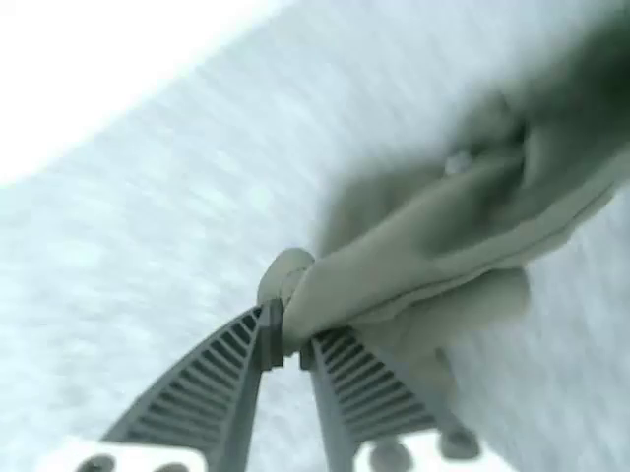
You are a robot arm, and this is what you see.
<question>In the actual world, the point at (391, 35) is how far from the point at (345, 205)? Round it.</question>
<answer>16 centimeters</answer>
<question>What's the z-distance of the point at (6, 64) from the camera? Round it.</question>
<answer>36 centimeters</answer>
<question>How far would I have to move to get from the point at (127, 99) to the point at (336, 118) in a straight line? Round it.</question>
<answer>20 centimeters</answer>
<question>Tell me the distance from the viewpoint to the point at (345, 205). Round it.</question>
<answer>34 centimeters</answer>
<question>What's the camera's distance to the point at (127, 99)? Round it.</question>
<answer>42 centimeters</answer>
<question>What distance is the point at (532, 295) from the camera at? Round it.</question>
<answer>30 centimeters</answer>
